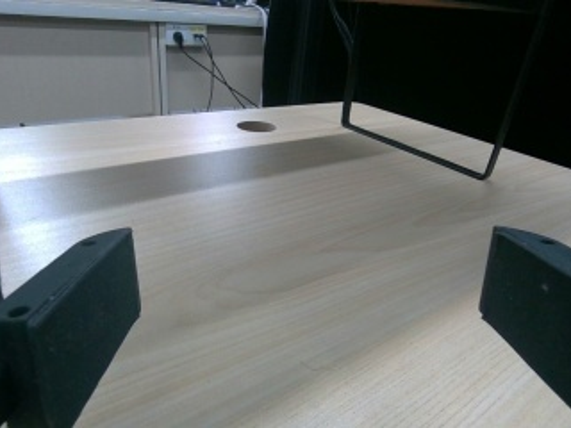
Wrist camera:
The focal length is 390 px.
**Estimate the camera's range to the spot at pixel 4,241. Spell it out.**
Twenty-five centimetres

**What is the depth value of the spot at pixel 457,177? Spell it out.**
Forty-two centimetres

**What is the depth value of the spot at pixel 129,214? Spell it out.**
Twenty-nine centimetres

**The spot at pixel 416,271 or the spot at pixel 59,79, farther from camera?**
The spot at pixel 59,79

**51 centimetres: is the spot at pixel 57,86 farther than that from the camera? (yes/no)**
Yes

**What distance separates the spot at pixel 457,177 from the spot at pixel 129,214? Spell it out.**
Thirty-three centimetres

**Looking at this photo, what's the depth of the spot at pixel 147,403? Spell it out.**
Sixteen centimetres

